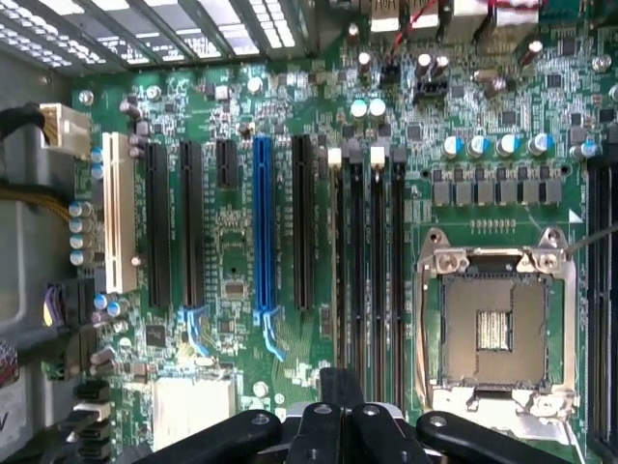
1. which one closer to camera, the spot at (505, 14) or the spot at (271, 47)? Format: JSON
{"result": "spot at (505, 14)"}
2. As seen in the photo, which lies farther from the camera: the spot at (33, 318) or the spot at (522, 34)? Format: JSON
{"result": "spot at (33, 318)"}
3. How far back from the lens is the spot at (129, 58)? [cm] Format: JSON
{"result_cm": 20.1}
